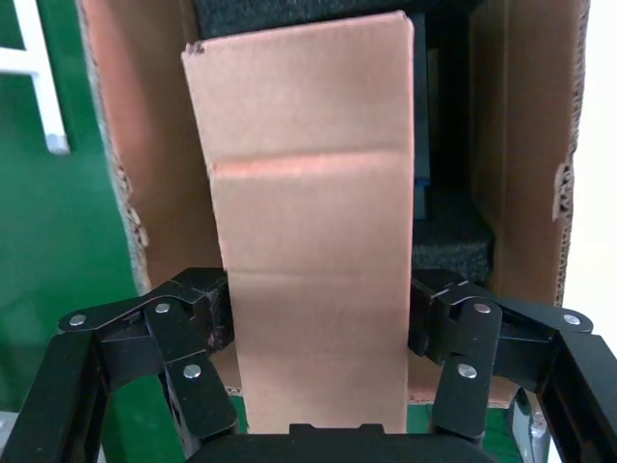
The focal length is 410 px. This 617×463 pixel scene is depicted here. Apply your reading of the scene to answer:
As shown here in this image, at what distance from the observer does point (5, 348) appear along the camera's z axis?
4.978 feet

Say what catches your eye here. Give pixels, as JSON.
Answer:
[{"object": "small cardboard box", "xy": [308, 241]}]

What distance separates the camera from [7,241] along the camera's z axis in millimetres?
1340

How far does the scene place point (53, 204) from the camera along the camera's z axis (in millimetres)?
1276

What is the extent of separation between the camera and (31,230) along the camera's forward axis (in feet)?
4.312

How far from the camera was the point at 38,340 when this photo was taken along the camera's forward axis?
4.896 ft
